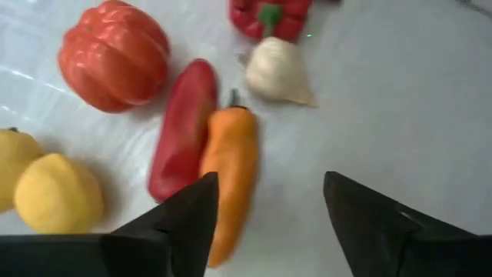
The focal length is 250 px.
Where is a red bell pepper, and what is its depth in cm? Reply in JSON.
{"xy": [268, 18], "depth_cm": 18.5}
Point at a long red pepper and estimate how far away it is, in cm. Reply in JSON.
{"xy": [183, 126], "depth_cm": 18.2}
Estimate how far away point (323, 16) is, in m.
0.224
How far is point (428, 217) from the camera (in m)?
0.066
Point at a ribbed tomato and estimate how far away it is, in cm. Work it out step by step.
Pixel: (115, 53)
Edge pixels: (77, 23), (157, 94)
Size in the image = sqrt((157 - 77)**2 + (94 - 23)**2) = 107 px
True size ~ 7.3 cm
Depth = focal length * true size / size in the image = 250 * 7.3 / 107 = 17.1 cm
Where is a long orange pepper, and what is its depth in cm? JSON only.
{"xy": [230, 173], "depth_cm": 17.3}
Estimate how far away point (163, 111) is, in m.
0.222
